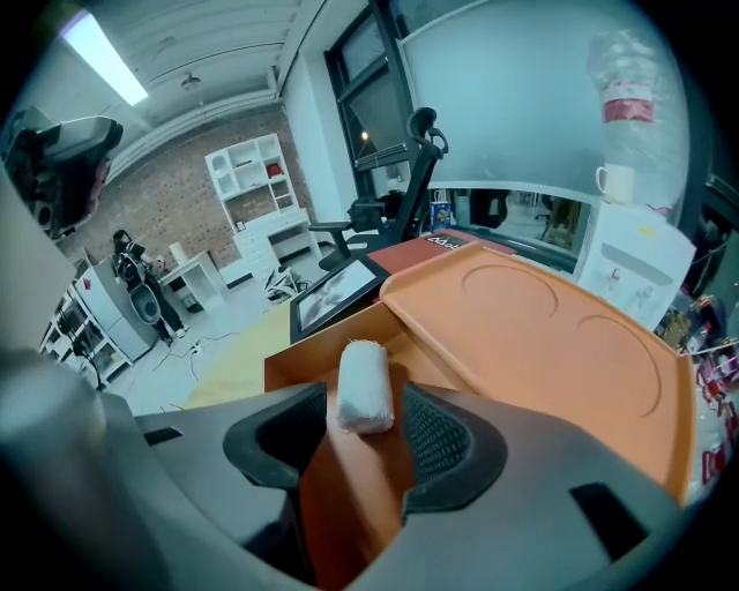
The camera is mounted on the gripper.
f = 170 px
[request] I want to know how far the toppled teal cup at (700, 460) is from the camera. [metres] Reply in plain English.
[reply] The camera can't see the toppled teal cup from here.
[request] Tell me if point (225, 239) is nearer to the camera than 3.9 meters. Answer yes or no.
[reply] Yes.
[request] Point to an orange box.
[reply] (525, 328)
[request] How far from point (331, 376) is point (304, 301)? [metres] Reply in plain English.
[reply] Just about 0.15 meters.
